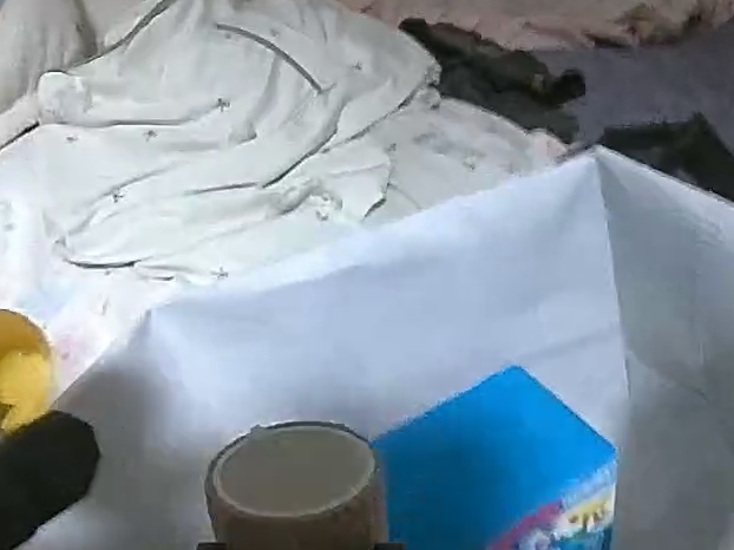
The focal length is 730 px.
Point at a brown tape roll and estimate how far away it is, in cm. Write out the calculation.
Position in the image: (295, 523)
Edge pixels: (214, 535), (385, 514)
Size in the image = √((385 − 214)² + (535 − 514)²) = 172 px
Actual size ≈ 3.0 cm
Depth = focal length × actual size ÷ size in the image = 730 × 3.0 ÷ 172 = 12.7 cm
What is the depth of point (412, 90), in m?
0.474
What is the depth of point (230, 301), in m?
0.260
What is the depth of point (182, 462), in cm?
27.4
